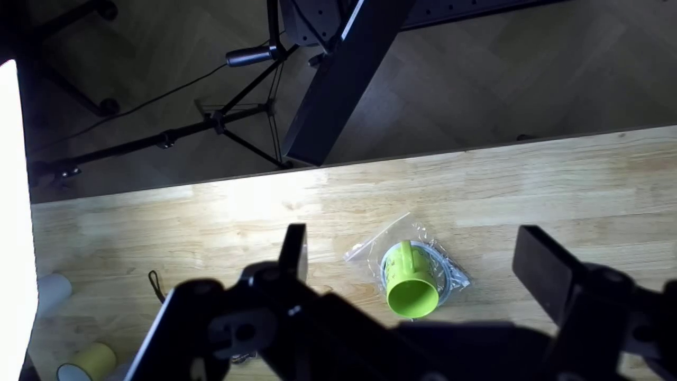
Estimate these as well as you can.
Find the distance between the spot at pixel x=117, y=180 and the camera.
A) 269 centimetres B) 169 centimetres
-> B)
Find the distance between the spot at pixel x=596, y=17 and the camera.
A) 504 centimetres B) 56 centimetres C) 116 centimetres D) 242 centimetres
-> C)
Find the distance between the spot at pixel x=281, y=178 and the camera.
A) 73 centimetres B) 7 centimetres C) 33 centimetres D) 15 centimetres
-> A)
